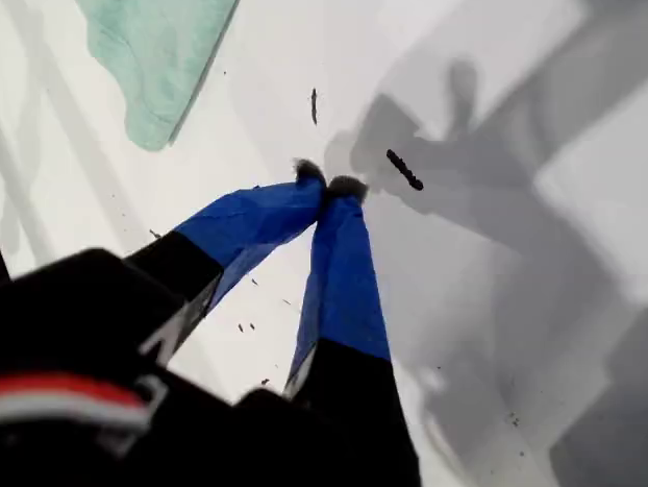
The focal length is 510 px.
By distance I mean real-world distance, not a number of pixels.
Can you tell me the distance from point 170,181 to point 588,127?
19.7 cm

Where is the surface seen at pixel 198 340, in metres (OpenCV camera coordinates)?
(-0.068, 0.053, 0.278)

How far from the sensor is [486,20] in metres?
0.134

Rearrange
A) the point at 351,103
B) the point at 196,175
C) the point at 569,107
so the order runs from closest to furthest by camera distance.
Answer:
the point at 569,107
the point at 351,103
the point at 196,175

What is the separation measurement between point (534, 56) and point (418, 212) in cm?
5.4

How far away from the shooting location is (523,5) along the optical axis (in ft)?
0.416

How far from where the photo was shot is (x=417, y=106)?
0.503 feet

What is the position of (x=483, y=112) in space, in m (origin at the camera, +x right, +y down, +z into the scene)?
(0.043, -0.036, 0.140)

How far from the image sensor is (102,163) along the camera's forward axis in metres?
0.312

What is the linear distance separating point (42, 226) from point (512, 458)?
1.301 feet

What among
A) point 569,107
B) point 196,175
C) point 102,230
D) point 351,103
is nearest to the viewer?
point 569,107

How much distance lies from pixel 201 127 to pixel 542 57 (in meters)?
0.151

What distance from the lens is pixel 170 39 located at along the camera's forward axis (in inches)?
8.77

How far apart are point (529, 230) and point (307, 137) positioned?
0.085 meters

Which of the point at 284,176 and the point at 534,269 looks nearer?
the point at 534,269

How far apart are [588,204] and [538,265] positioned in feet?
0.069

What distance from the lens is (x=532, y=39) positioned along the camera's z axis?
0.127 metres

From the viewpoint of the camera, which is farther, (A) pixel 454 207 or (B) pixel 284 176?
(B) pixel 284 176

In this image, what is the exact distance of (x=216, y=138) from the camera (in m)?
0.225

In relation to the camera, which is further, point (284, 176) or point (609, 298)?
point (284, 176)

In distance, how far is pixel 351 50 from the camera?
164mm

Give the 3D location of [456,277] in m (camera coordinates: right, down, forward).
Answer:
(0.041, 0.011, 0.158)

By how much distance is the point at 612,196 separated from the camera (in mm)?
124
